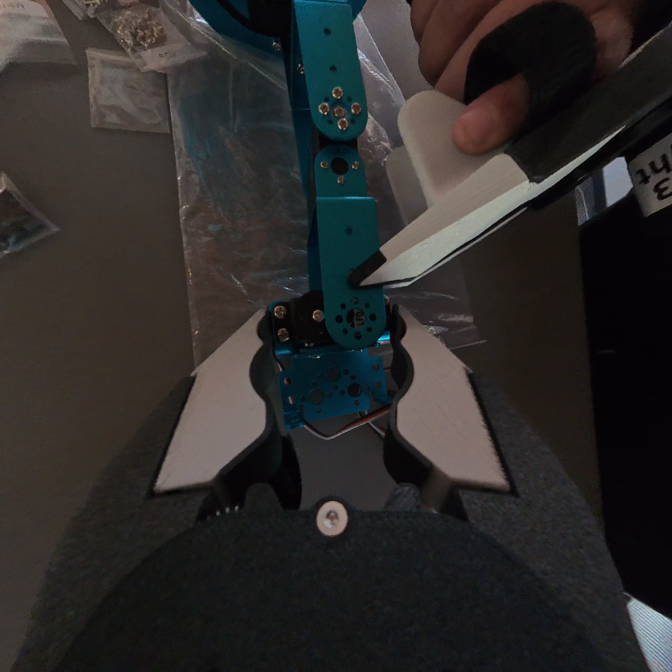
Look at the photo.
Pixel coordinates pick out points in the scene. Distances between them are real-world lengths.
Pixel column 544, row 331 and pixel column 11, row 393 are 33 cm apart.
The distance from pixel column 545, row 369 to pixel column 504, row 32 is 20 cm.
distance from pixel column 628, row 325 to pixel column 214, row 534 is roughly 31 cm
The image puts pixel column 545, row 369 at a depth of 22 cm.
